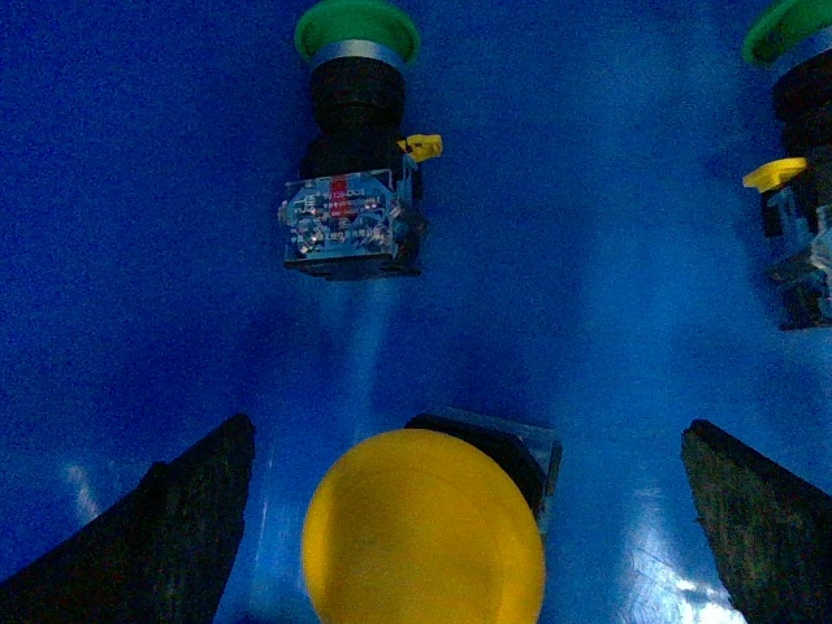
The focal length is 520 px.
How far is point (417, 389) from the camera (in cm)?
15.9
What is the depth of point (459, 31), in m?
0.180
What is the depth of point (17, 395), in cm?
10.5
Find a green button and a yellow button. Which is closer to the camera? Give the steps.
Green button: at (349, 130), depth ≈ 15.1 cm
Yellow button: at (423, 533), depth ≈ 7.6 cm
Compare the depths: 7.6 < 15.1
Closer: yellow button
